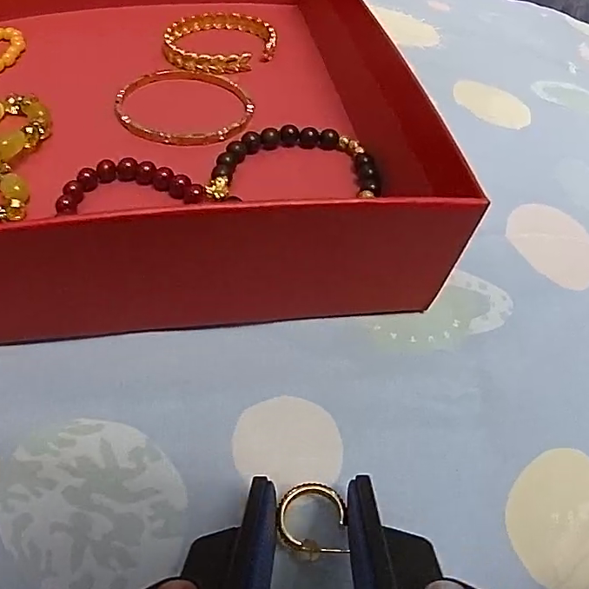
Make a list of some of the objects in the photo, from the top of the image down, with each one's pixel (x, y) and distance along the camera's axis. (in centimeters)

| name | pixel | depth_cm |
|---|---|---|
| gold bangle | [180, 58] | 22.4 |
| black bead bracelet | [366, 170] | 19.6 |
| dark red bead bracelet | [180, 188] | 17.9 |

